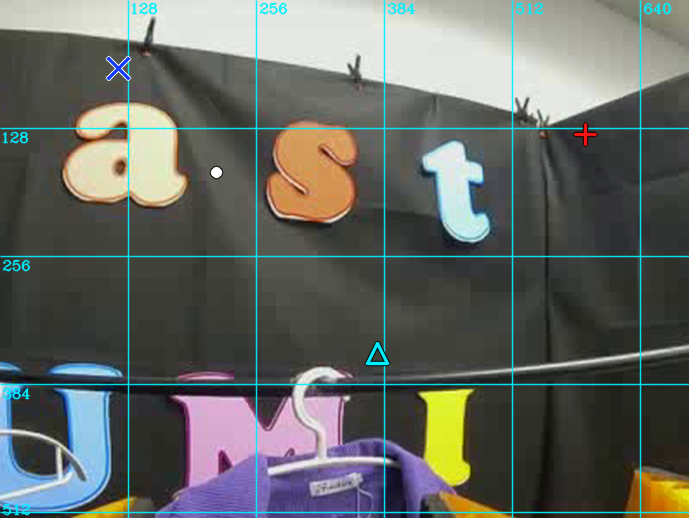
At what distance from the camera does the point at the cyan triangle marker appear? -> It's about 107.2 cm away.
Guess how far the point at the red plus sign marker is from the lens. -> Approximately 118.0 cm.
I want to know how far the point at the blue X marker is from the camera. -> Somewhere near 100.0 cm.
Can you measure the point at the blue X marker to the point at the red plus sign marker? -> Approximately 104.3 cm.
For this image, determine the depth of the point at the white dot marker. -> About 103.3 cm from the camera.
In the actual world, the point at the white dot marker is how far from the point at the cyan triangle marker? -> Estimated: 50.8 cm.
